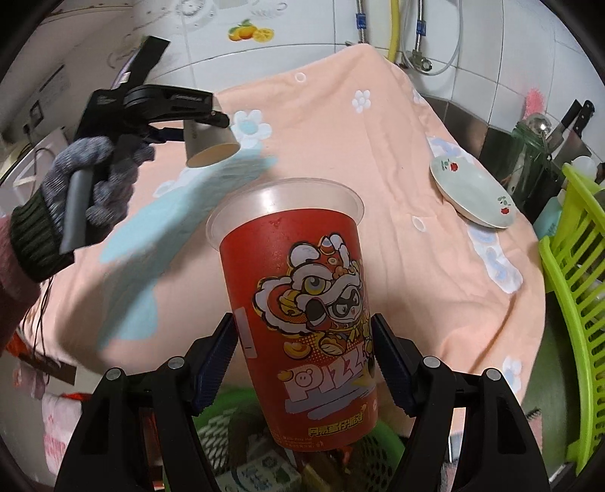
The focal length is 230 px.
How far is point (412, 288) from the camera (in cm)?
22.9
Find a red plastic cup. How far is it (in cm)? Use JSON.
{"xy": [303, 322], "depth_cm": 8.6}
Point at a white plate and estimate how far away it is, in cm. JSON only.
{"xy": [473, 197], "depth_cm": 32.5}
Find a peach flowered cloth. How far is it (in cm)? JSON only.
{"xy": [340, 151], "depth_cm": 38.5}
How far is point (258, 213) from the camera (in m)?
0.10
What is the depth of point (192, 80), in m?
0.38
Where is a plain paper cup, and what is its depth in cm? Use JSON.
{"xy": [210, 144], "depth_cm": 22.3}
